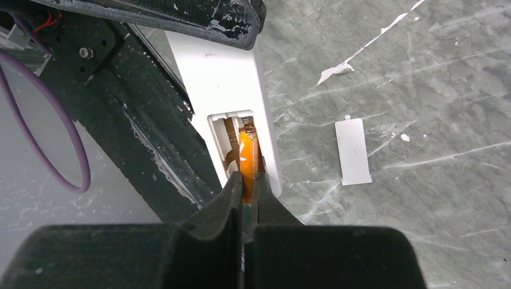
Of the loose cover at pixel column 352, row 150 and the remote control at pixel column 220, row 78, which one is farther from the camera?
Of the remote control at pixel column 220, row 78 and the loose cover at pixel column 352, row 150, the more remote from the camera is the loose cover.
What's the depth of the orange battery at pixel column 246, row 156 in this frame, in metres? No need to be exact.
Along the camera's viewing axis, the orange battery at pixel column 246, row 156 is 0.13 m out.
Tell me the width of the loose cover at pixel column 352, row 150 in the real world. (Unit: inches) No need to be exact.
The width of the loose cover at pixel column 352, row 150 is 1 in.
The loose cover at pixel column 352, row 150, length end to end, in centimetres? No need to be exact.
Judging from the image, the loose cover at pixel column 352, row 150 is about 6 cm long.
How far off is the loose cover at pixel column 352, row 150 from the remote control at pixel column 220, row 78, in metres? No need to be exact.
A straight line from the remote control at pixel column 220, row 78 to the loose cover at pixel column 352, row 150 would be 0.16 m long.
